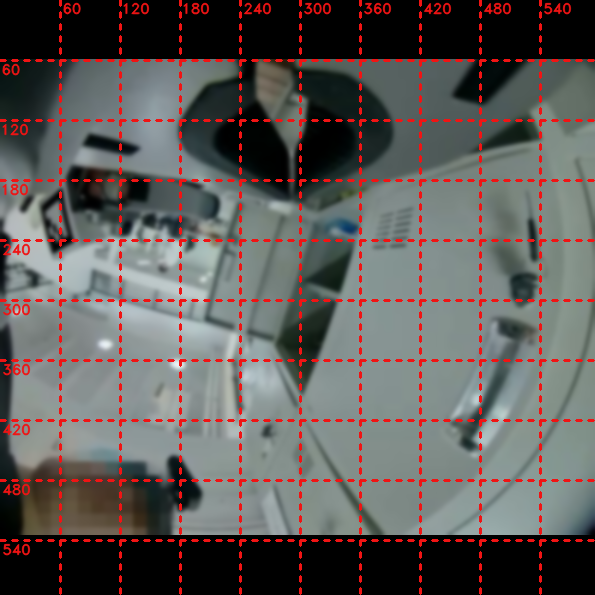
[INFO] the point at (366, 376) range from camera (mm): 214
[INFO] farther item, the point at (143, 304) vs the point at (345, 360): point at (143, 304)
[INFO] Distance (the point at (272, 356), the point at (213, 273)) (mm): 335
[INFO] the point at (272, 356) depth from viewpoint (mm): 564
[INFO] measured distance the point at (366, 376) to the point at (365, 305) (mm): 102
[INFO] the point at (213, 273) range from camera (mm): 510
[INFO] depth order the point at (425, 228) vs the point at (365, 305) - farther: point at (365, 305)
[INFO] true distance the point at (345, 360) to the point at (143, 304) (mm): 7093
